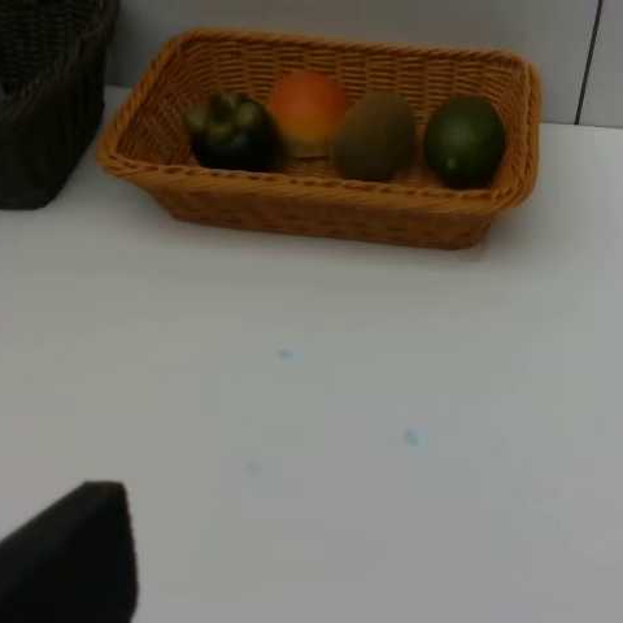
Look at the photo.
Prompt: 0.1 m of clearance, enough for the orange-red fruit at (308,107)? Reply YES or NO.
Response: YES

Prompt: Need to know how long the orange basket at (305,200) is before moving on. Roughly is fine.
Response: 0.30 m

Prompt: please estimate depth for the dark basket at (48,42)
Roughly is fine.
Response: 0.68 m

